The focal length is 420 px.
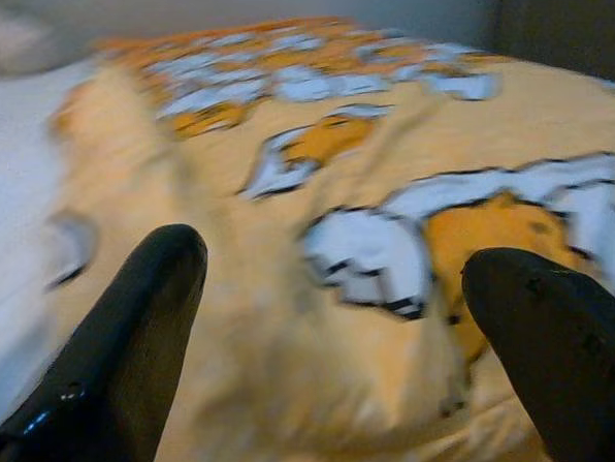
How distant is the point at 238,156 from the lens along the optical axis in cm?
46.7

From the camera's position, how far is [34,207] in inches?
17.21

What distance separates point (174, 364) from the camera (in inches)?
3.21

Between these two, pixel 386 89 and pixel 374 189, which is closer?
pixel 374 189

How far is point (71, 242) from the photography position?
0.902 feet

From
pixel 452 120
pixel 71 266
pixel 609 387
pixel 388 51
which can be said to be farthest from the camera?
pixel 388 51

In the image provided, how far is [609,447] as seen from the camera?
6.4 centimetres

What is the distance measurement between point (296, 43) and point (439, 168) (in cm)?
73.1

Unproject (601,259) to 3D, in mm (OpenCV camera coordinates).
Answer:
(237, 23, 336)

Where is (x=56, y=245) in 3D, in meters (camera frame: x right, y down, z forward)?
(-0.171, 0.010, 0.281)

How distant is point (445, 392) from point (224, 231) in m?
0.189

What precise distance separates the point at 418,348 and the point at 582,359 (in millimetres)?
236

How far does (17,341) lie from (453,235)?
0.338 m

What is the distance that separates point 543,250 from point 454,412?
0.146 meters

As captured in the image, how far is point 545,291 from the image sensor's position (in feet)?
0.247

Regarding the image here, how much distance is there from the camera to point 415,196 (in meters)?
0.374

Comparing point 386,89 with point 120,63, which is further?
point 120,63

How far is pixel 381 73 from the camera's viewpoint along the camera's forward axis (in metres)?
0.725

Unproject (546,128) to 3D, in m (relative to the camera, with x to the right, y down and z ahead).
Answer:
(0.267, -0.114, 0.464)

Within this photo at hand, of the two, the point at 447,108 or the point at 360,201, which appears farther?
the point at 447,108

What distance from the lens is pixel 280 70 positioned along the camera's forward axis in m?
0.814

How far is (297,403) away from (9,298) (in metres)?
0.244

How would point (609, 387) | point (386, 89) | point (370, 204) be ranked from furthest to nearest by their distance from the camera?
point (386, 89) > point (370, 204) > point (609, 387)
